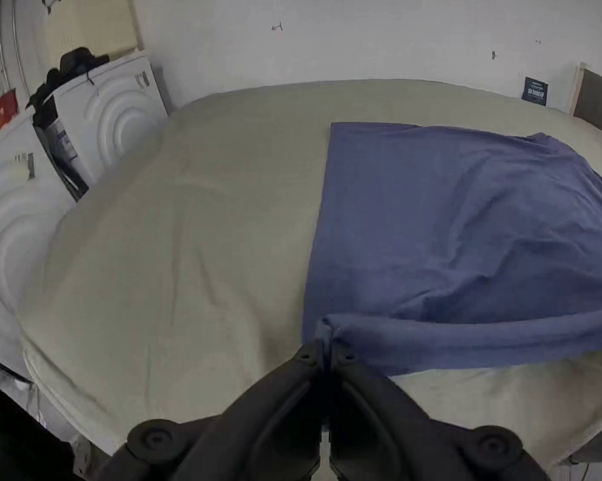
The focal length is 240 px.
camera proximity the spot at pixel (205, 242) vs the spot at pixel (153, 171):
The spot at pixel (205, 242).
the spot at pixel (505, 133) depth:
15.2 inches.
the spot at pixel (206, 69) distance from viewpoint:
36.3 inches.
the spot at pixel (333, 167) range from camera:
13.2 inches.
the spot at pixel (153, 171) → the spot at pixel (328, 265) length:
18.0 inches.
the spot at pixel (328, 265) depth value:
8.8 inches.
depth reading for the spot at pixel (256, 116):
22.5 inches.
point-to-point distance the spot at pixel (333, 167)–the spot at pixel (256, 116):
14.2 inches.
